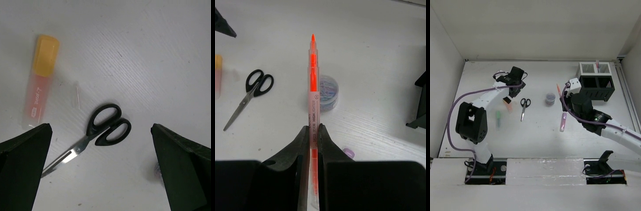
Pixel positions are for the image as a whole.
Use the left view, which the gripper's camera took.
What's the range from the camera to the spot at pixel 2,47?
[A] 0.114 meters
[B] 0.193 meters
[B]

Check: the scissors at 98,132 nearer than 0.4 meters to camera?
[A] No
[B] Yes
[B]

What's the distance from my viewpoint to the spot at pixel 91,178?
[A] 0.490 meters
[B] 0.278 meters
[B]

